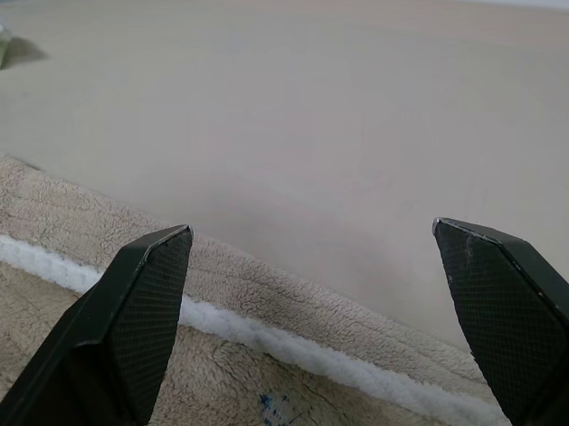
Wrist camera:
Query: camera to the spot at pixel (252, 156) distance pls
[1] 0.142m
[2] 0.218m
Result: 2
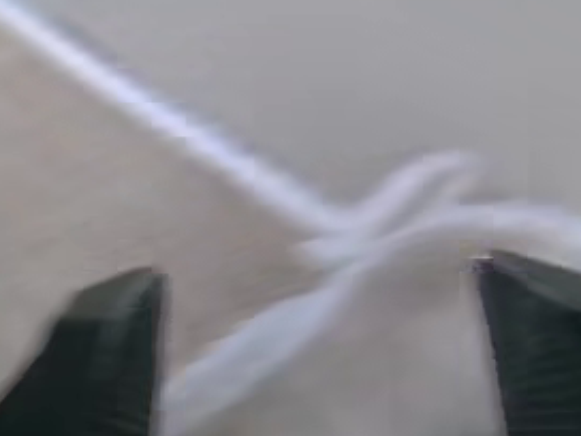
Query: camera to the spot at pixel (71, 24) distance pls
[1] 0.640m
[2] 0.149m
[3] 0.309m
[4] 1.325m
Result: 3
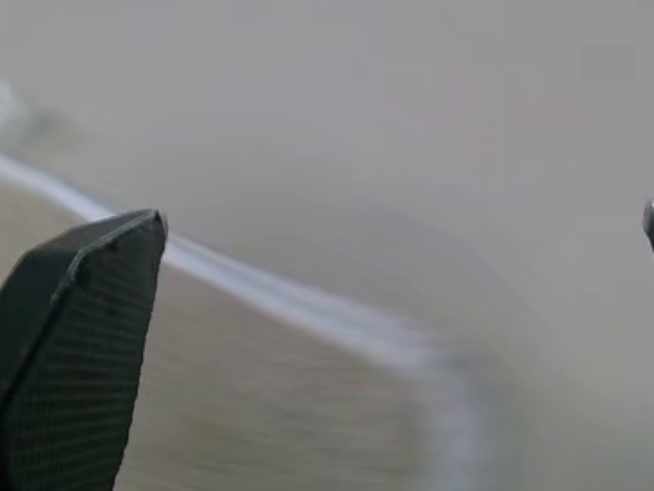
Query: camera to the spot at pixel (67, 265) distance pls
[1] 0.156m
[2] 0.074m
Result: 2
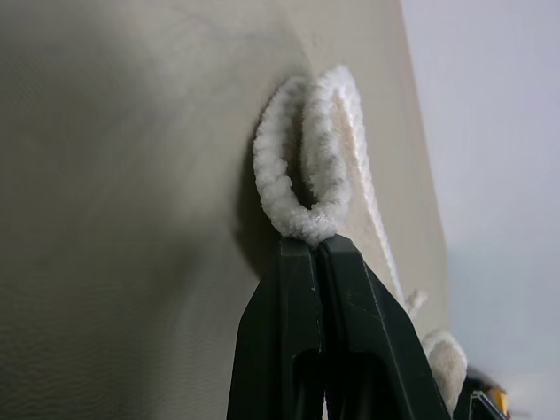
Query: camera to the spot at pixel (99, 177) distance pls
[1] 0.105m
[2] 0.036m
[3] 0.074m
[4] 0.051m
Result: 3
